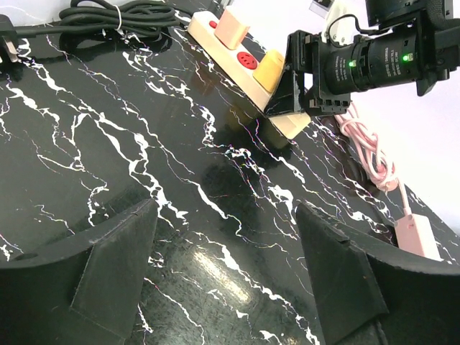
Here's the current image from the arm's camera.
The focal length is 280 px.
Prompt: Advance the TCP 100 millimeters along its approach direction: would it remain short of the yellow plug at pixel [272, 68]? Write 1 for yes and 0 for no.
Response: 1

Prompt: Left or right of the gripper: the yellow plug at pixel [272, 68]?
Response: right

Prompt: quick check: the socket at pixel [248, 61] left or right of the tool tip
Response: right

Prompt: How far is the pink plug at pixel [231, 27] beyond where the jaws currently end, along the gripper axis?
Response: 34.7 centimeters

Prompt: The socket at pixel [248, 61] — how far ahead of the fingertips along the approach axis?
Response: 33.8 centimeters

